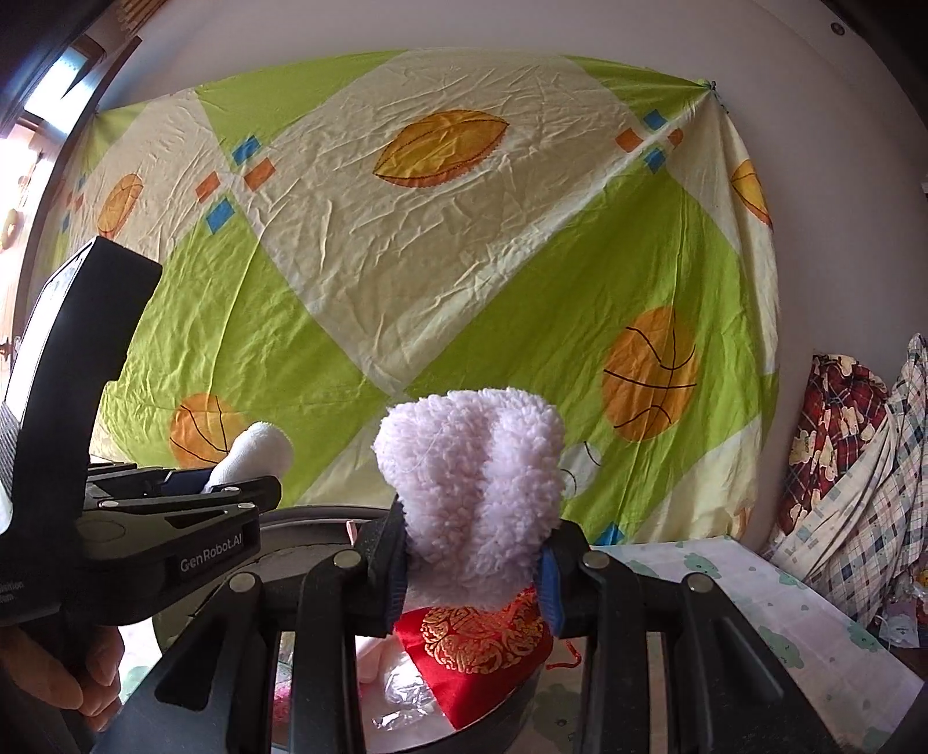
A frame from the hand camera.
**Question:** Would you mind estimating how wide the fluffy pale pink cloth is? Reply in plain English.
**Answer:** 0.048 m wide.

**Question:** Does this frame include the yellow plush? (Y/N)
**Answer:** N

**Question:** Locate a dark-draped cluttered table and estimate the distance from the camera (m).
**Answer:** There isn't a dark-draped cluttered table in this view.

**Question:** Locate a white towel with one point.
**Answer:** (256, 456)

